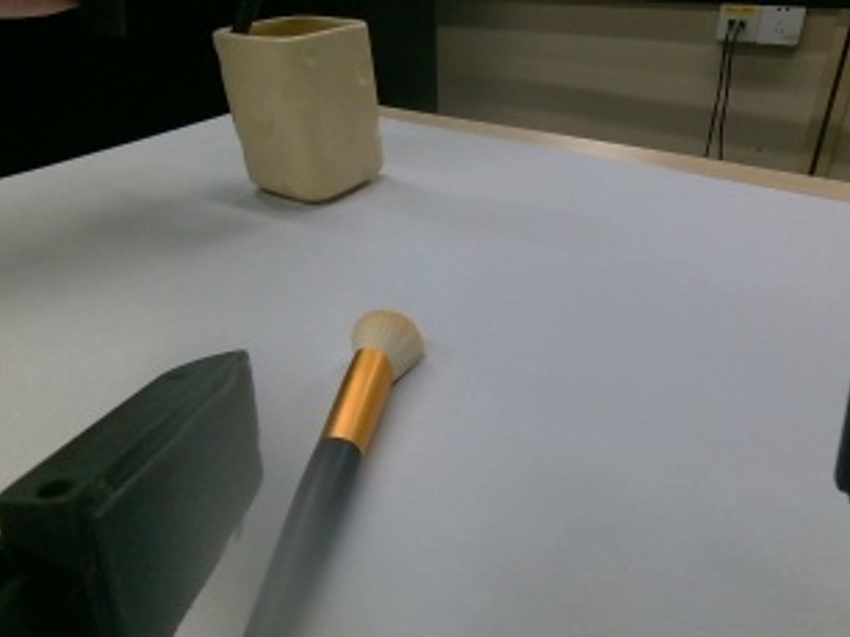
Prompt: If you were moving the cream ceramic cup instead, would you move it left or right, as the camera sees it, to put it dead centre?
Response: right

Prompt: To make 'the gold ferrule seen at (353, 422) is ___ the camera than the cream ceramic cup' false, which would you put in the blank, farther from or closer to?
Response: farther from

